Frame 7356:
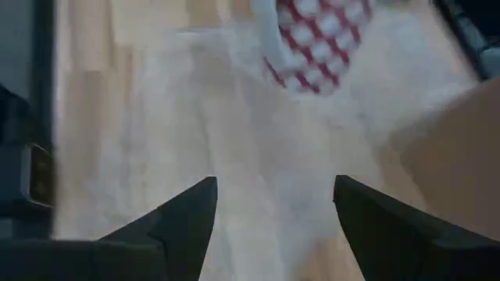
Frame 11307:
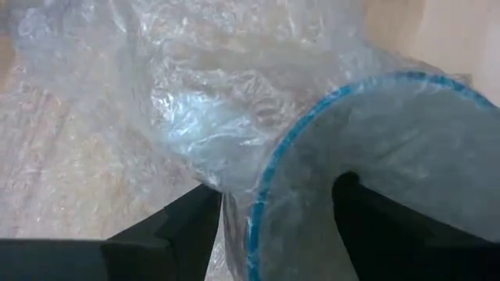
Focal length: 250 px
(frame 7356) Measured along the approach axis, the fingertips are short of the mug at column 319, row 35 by 97 millimetres.
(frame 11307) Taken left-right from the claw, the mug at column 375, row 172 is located 39 millimetres right.
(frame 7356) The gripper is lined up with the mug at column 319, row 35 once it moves 38 millimetres right and 63 millimetres up.
